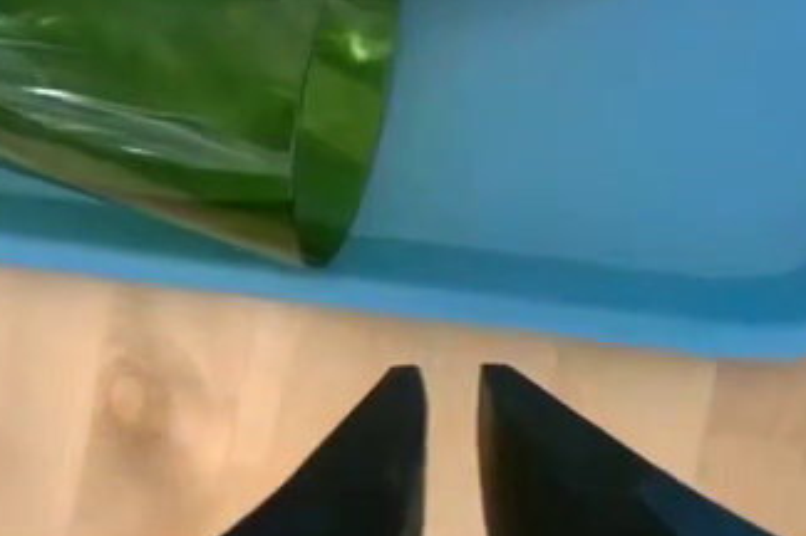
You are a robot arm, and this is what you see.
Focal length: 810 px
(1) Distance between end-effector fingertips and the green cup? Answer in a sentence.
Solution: The green cup is located 137 mm from the end effector's fingertips.
